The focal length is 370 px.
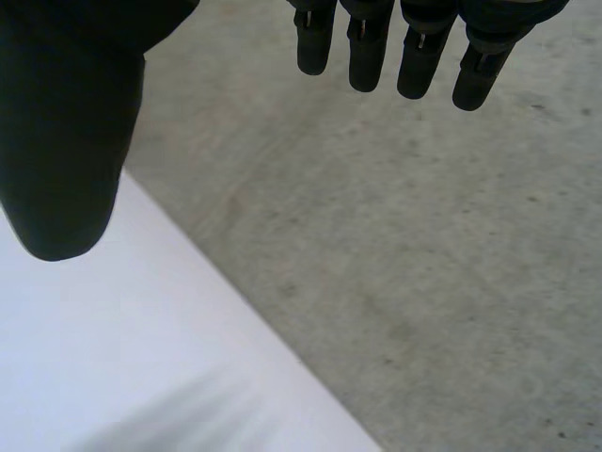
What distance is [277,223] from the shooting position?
0.677 m

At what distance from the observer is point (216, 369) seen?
43.3 cm

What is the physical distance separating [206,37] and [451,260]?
0.646m

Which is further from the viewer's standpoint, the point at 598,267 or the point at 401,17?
the point at 401,17

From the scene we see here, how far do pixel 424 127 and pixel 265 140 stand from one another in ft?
0.936

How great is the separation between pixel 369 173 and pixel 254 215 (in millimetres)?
222

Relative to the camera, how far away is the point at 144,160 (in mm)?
777

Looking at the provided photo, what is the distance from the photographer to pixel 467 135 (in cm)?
60.0

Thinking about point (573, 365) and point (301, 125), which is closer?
point (573, 365)

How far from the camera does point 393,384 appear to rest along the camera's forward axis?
1.944ft

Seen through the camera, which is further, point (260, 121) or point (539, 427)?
point (260, 121)

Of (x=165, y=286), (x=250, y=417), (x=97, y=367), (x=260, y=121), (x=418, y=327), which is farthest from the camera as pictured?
(x=260, y=121)

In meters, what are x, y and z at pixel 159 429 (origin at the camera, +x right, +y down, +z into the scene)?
(-0.115, 0.171, 0.304)

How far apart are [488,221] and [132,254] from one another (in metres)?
0.533

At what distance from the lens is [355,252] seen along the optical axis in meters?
0.631

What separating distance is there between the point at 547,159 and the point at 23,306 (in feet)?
2.246

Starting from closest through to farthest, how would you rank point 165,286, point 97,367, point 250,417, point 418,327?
point 97,367 → point 250,417 → point 165,286 → point 418,327

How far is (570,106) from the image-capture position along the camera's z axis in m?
0.561

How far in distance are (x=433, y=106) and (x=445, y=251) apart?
24.3 centimetres

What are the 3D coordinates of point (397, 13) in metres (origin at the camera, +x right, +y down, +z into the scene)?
(0.177, -0.371, 0.652)

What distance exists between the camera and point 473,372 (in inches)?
22.11

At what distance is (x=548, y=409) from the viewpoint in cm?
52.9

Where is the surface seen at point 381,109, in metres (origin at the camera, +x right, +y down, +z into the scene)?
(0.146, -0.197, 0.644)
